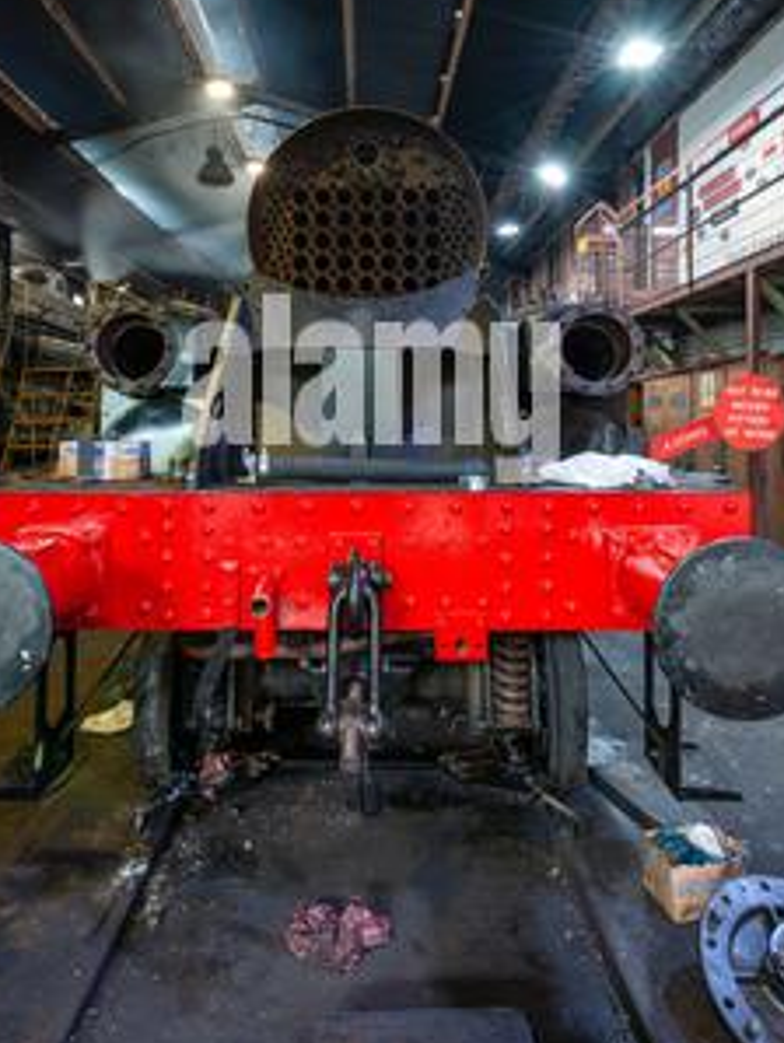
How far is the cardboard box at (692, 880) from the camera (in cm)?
223.0
